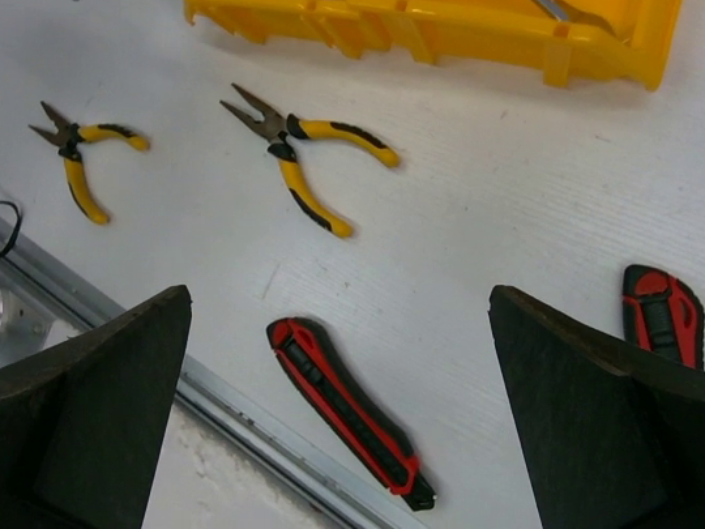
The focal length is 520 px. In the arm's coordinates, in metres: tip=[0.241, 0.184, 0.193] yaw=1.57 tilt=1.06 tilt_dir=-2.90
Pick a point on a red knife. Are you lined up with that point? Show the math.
Red knife: pixel (345, 404)
Spot straight below the gripper: (465, 302)
Gap right in the image ≈ -0.081 m
Gap up in the image ≈ -0.066 m
Image right, in the arm's axes = (cos(yaw), sin(yaw)) = (cos(1.57), sin(1.57)) = (0.001, 1.000)
Image up, in the arm's axes = (-sin(yaw), cos(yaw)) = (-1.000, 0.001)
Move = gap right × image right + gap up × image up = -0.081 × (0.001, 1.000) + (-0.066) × (-1.000, 0.001) = (0.066, -0.081) m
Goal = tip + move = (0.241, 0.184) + (0.066, -0.081) = (0.307, 0.103) m
Length of the move = √(0.066² + (-0.081)²) = 0.104 m
Lined up (within 0.02 m)? 0.104 ≥ 0.02, so no
